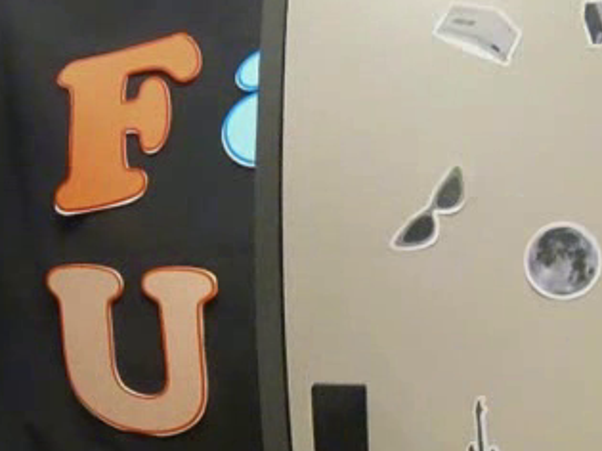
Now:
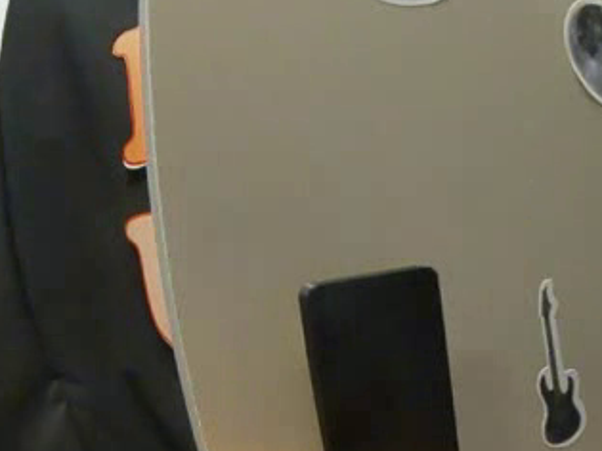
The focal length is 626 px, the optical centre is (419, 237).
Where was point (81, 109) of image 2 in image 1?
[13, 139]
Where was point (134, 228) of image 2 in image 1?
[57, 279]
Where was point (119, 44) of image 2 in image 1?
[66, 74]
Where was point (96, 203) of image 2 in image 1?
[18, 245]
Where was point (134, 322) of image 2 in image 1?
[47, 377]
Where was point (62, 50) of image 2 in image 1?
[2, 69]
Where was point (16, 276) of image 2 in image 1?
out of view
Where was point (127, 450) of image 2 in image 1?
out of view
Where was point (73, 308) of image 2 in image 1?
out of view
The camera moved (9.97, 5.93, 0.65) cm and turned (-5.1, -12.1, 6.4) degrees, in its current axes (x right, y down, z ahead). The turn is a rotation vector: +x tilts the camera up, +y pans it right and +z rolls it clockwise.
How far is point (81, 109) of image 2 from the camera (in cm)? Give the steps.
Match in image 1: (13, 139)
Lens distortion: too large to triangulate
Depth by eye ≈ 99.4 cm
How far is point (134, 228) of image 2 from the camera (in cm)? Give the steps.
Match in image 1: (57, 279)
Lens distortion: too large to triangulate
Depth by eye ≈ 95.1 cm
